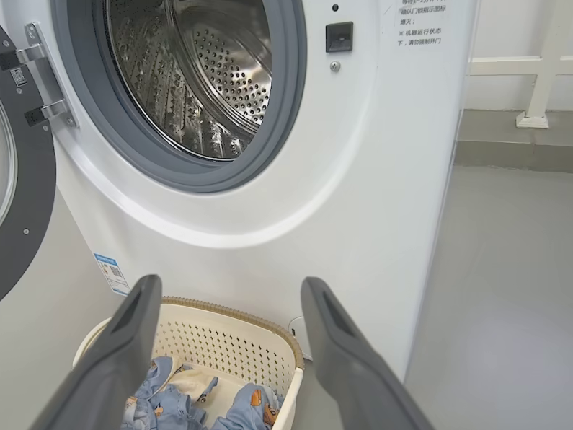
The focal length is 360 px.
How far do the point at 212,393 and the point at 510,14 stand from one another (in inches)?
40.34

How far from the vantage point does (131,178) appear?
491 mm

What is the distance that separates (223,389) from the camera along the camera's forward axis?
1.669 ft

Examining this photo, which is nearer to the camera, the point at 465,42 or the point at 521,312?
the point at 465,42

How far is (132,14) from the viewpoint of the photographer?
1.586 ft

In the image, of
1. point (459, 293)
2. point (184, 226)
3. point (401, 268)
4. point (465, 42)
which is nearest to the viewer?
point (465, 42)

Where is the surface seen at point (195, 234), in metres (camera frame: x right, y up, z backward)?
(-0.129, -0.029, -0.498)

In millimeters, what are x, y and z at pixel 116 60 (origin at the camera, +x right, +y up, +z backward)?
(-227, 210, -456)

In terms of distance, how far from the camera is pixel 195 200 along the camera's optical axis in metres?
0.472

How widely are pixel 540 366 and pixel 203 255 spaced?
0.488m

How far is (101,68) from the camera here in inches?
17.15

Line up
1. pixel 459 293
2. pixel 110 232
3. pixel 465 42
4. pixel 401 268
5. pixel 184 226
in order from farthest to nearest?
pixel 459 293
pixel 110 232
pixel 184 226
pixel 401 268
pixel 465 42

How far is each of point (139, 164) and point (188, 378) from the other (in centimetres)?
30.9

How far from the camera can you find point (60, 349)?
1.956 feet

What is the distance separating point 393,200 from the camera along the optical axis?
1.130ft

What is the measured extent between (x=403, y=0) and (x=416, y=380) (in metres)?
0.472

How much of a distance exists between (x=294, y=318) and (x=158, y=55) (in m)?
0.447

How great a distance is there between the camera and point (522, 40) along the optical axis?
0.928 metres

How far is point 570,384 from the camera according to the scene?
20.31 inches

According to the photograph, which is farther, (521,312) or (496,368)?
(521,312)

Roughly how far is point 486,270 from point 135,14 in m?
0.723

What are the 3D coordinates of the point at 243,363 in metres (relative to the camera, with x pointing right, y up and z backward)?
(-0.061, -0.216, -0.512)

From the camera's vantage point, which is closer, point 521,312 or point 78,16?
point 78,16
